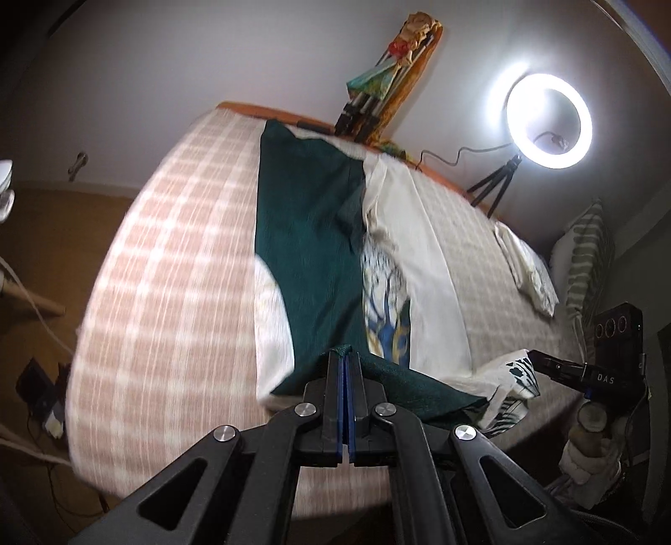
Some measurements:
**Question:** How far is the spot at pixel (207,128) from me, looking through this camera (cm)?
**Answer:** About 32.2 centimetres.

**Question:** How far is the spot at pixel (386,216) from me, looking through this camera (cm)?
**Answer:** About 36.5 centimetres.

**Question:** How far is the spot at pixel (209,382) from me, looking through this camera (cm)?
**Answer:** About 17.1 centimetres.

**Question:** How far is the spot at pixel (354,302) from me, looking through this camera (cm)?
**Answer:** About 25.9 centimetres.

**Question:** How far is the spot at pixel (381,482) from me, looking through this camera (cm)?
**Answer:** About 17.9 centimetres.

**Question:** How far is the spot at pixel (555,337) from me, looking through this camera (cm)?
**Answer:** About 50.2 centimetres.

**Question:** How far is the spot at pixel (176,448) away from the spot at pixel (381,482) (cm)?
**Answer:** About 17.1 centimetres.

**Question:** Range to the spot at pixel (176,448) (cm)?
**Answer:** About 13.3 centimetres.

